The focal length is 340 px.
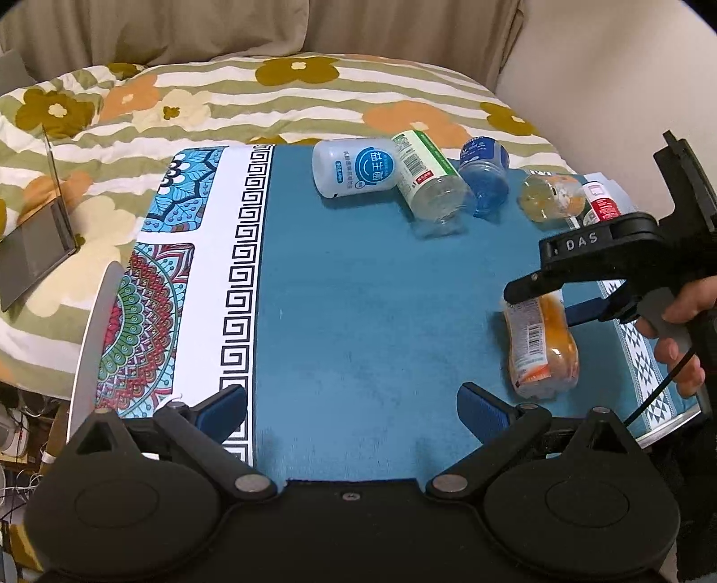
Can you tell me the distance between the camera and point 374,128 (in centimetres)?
71.7

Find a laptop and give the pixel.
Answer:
(36,242)

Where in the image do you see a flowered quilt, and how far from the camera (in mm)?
(224, 99), 734 mm

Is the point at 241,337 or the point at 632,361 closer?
the point at 241,337

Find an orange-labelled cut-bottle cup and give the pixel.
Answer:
[542,345]

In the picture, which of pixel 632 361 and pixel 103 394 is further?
pixel 632 361

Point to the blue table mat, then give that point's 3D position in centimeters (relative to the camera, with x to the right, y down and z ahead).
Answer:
[359,292], at (0.6, -1.7, 29.6)

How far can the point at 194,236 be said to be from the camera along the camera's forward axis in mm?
304

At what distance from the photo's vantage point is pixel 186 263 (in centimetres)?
28.8

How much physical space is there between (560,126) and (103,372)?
127.9 cm

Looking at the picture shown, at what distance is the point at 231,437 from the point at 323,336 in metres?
0.109

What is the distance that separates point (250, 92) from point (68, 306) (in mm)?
712

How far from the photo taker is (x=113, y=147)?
0.609 meters

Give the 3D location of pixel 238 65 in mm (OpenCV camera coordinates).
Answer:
(-360, -771, 799)

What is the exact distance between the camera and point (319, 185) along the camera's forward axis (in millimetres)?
316

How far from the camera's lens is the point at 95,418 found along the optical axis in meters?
0.075

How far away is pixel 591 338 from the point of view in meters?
0.303

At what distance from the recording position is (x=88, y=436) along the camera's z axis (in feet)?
0.223

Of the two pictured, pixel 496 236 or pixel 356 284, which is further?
pixel 496 236

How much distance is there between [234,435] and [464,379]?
19.0 cm

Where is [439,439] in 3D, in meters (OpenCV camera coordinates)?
(0.068, 0.100, 0.241)
